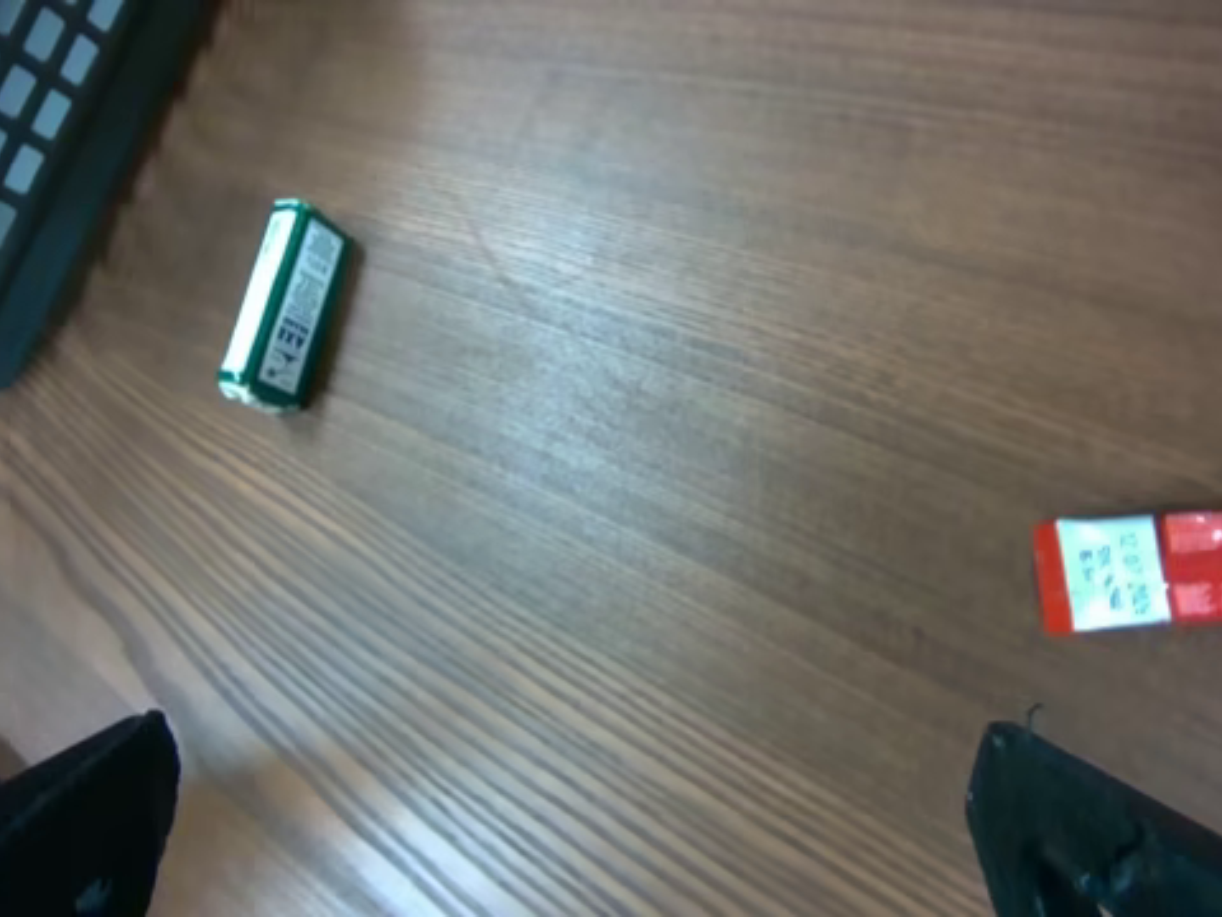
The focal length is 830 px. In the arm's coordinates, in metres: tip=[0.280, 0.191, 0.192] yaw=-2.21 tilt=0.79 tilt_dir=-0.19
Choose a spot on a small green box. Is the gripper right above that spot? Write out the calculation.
Small green box: pixel (278, 340)
Where the gripper would land: (821, 711)
Error right in the picture ~ -0.234 m
Error up in the picture ~ 0.165 m
Picture right, in the arm's axes = (cos(yaw), sin(yaw)) = (cos(-2.21), sin(-2.21)) = (-0.597, -0.803)
Picture up, in the arm's axes = (-sin(yaw), cos(yaw)) = (0.803, -0.597)
Move = error right * picture right + error up * picture up = -0.234 * (-0.597, -0.803) + 0.165 * (0.803, -0.597) = (0.272, 0.089) m
New position = tip + move = (0.280, 0.191) + (0.272, 0.089) = (0.552, 0.280) m
Length of the move = sqrt(0.272**2 + 0.089**2) = 0.286 m
Lined up (within 0.02 m)? 0.286 >= 0.02, so no
